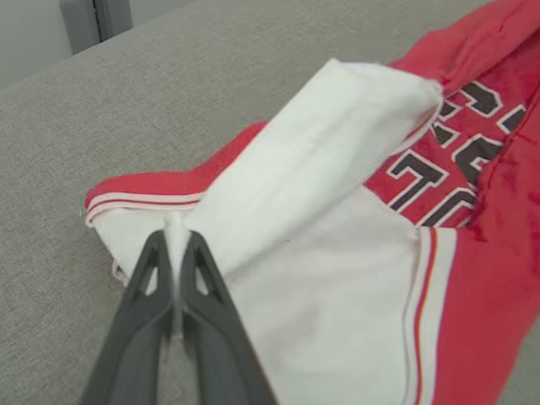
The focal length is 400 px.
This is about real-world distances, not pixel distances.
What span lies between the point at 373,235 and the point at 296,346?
74 millimetres

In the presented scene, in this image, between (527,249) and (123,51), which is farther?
(123,51)

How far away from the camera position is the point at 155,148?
0.246m

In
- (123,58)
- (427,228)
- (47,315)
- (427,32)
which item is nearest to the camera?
(47,315)

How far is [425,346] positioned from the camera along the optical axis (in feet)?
0.653

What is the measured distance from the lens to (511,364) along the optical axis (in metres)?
0.211

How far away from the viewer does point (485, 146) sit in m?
0.274

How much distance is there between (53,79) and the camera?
0.937 feet

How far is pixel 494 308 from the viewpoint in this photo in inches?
8.49

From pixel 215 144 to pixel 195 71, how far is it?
0.076 meters

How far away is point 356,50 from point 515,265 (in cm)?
18.7

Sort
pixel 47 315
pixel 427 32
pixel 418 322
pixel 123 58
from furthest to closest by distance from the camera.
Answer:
pixel 427 32 → pixel 123 58 → pixel 418 322 → pixel 47 315

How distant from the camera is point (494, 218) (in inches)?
9.38

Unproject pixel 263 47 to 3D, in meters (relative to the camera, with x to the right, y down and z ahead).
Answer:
(-0.006, -0.120, 0.317)

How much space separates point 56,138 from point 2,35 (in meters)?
0.388

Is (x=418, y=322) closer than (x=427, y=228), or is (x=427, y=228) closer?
(x=418, y=322)

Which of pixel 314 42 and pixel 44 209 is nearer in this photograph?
pixel 44 209

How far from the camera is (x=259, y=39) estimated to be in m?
0.324

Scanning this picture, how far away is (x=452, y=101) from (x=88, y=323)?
268mm

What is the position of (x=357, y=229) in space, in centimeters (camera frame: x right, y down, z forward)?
(4.4, 1.4, 22.2)

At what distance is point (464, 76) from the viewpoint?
28.4cm

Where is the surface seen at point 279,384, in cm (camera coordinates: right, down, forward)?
(0.4, 7.9, 17.5)

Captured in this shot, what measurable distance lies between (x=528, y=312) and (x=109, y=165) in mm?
238
